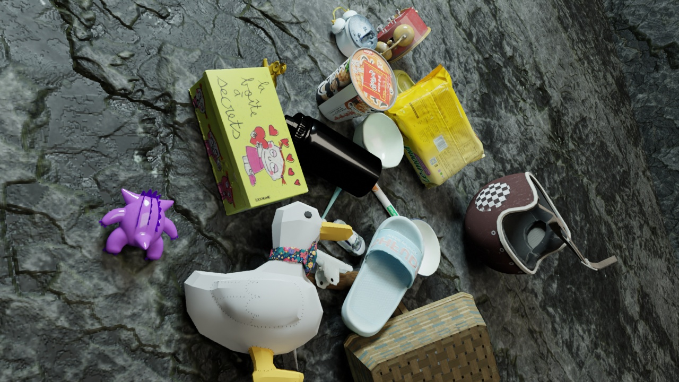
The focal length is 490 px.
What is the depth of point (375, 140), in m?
0.966
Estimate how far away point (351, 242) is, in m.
0.903
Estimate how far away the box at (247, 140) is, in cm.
78.4
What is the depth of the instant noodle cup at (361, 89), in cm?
94.2
